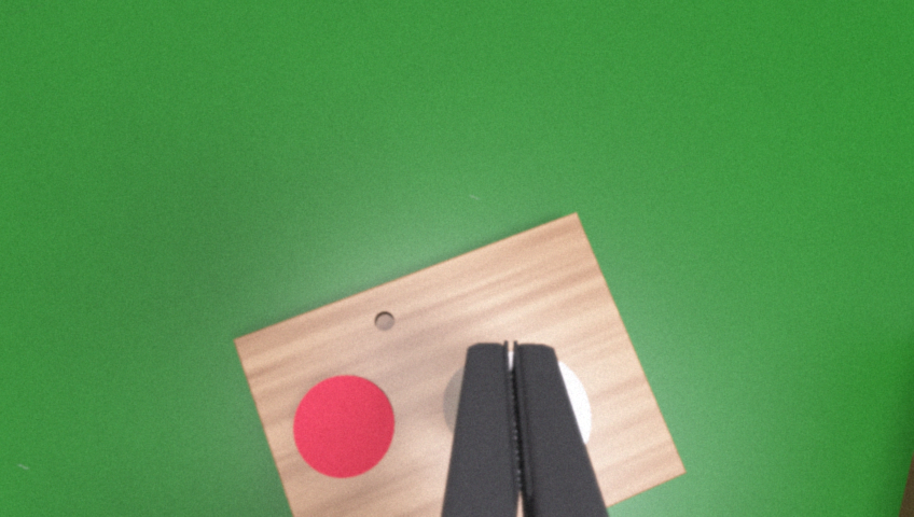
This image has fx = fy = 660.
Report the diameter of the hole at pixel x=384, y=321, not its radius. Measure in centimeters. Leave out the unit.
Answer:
0.6
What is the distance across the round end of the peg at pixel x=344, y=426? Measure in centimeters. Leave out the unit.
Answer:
2.8
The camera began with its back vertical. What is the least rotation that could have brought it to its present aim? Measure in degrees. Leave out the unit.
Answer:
79
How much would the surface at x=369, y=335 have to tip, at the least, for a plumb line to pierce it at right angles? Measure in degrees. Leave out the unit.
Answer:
0
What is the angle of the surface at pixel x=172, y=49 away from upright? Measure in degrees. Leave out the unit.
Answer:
90
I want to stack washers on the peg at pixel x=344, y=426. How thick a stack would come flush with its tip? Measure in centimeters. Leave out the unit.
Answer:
0.9
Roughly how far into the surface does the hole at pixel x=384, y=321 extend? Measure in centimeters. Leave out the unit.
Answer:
1.2
